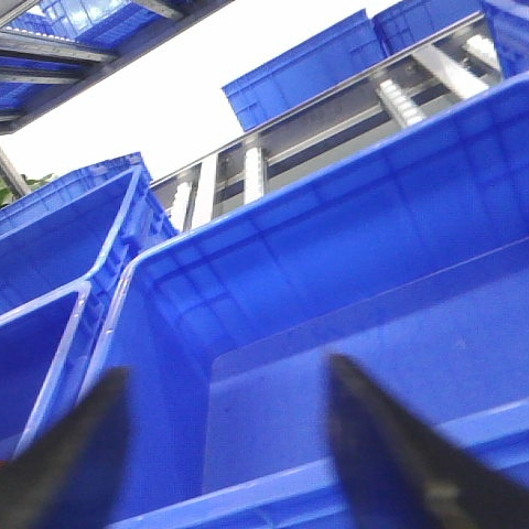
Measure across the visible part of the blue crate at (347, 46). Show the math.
Actual size ≈ 41.7 cm
Edge pixels: (234, 110), (374, 33)
Apparent size = √((374 - 234)² + (110 - 33)²) = 160 px
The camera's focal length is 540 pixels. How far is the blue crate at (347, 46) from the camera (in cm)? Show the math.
Distance from the camera = focal length · actual size / apparent size = 540 · 41.7 / 160 = 140.7 cm
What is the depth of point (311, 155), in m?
1.154
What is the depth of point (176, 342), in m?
0.583
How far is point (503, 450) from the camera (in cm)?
25.4
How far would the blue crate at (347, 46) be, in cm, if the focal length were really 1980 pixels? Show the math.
Distance from the camera = focal length · actual size / apparent size = 1980 · 41.7 / 160 = 516.0 cm
